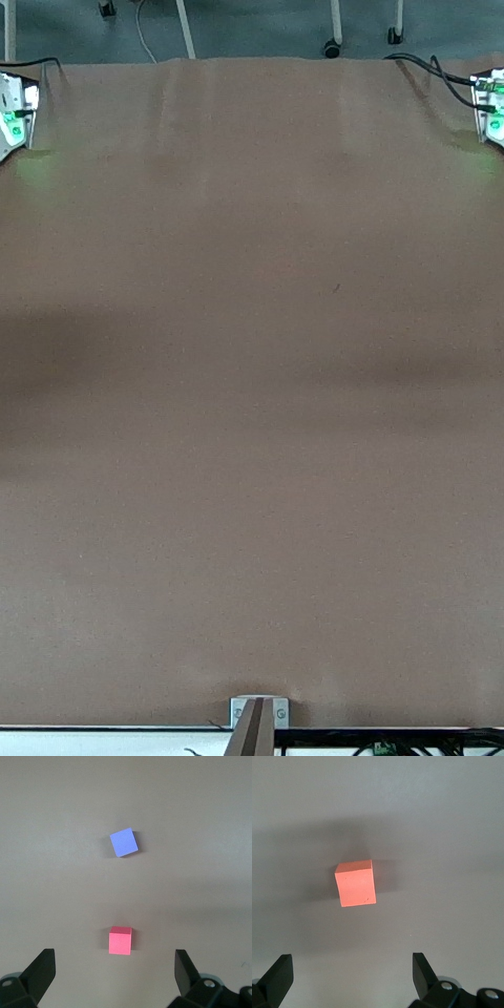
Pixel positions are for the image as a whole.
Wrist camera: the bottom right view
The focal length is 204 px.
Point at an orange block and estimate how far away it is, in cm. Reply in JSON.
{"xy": [355, 883], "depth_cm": 33.0}
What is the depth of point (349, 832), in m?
0.359
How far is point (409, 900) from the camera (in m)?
0.406
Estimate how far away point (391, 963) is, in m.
0.464
